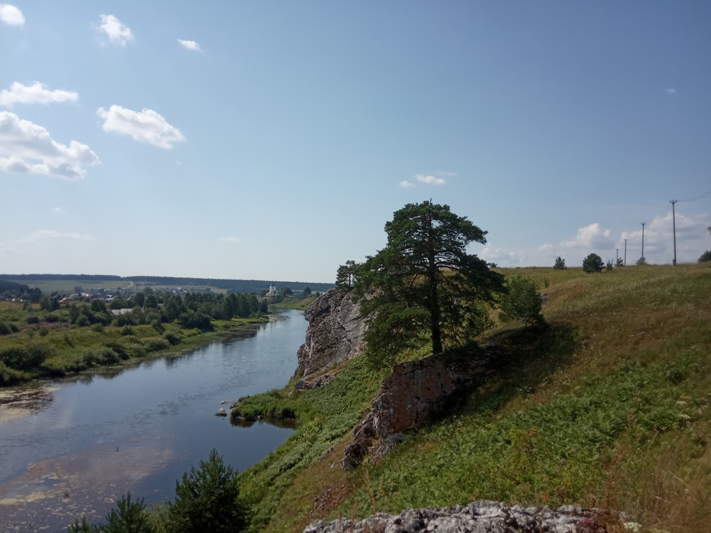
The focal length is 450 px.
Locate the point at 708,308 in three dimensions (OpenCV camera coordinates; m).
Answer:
(15.50, 1.86, 19.53)

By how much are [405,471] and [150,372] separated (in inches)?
2200

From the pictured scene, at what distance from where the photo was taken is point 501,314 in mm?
25766

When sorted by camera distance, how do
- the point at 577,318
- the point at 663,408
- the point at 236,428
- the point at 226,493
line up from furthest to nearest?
the point at 236,428 > the point at 577,318 > the point at 226,493 > the point at 663,408

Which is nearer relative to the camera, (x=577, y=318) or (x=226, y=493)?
(x=226, y=493)

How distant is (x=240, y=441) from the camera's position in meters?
33.7

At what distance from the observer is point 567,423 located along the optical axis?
12883mm

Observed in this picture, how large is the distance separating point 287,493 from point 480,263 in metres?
14.0

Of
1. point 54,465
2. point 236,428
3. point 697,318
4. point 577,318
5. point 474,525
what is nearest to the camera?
point 474,525

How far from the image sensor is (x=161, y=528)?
52.3ft

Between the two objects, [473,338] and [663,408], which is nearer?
[663,408]

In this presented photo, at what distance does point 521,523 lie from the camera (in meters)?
6.32

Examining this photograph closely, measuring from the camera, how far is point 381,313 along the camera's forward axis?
20.8m

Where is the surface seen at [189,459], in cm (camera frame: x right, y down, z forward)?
(-1131, 1312, 3030)

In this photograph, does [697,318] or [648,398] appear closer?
[648,398]

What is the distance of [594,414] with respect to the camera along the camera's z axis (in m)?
12.9

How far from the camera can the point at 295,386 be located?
4388 centimetres

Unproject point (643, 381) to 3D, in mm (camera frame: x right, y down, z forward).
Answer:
(9067, 3625, 14008)

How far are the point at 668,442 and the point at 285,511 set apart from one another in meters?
14.7

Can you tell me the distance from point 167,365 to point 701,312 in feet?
214

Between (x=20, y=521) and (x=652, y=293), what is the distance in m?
35.2

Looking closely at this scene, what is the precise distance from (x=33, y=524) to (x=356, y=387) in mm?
21004

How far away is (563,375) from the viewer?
17.0m
